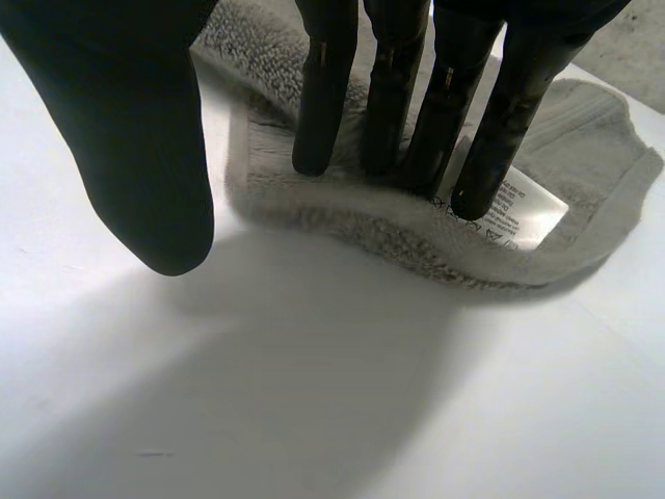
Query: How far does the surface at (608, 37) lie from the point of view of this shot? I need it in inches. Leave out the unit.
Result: 22.2
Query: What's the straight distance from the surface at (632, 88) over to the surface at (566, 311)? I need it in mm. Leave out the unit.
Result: 450
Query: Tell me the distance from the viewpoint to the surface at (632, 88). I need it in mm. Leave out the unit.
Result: 562
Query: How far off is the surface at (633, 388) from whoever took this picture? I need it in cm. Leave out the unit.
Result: 26.8
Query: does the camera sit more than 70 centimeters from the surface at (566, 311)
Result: nope
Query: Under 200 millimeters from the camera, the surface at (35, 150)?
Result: nope
